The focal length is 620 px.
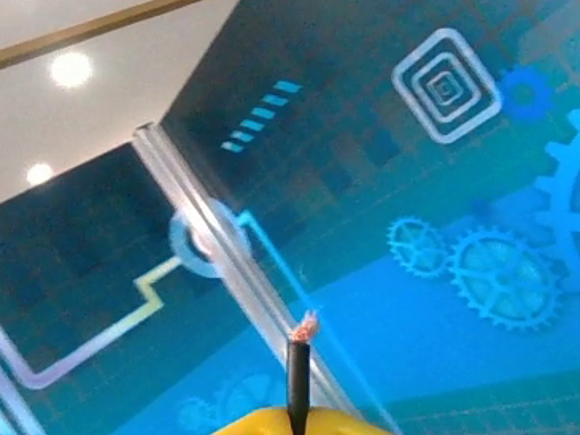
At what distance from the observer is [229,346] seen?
3.028 ft

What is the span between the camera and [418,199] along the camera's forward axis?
663 mm

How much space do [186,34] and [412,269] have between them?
315.7 centimetres

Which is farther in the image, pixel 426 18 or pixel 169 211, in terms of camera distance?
pixel 169 211

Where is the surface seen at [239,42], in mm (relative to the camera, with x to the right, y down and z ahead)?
(-61, -210, 743)

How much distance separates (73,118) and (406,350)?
3080 millimetres

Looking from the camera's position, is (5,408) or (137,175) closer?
(5,408)

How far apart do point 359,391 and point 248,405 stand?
0.164 m

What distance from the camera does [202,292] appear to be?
0.931 metres

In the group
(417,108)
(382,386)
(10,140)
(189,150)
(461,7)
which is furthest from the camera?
(10,140)

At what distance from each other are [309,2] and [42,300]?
1.692ft

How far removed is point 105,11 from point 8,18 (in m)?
0.571

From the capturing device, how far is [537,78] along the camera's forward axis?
0.509m

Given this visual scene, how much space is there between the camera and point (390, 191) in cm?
68.8

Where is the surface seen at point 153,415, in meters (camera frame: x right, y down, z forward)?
(-0.184, 0.267, 0.840)

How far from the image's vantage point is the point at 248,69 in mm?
755

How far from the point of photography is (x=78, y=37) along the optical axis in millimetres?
2889

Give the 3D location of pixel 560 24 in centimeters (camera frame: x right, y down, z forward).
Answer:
(20.9, -15.0, 47.7)

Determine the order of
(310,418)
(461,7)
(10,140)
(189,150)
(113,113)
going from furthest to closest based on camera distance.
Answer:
(113,113), (10,140), (189,150), (461,7), (310,418)

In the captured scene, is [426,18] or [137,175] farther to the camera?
[137,175]

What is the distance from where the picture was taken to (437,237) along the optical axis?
2.201 feet

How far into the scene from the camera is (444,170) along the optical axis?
2.046 ft
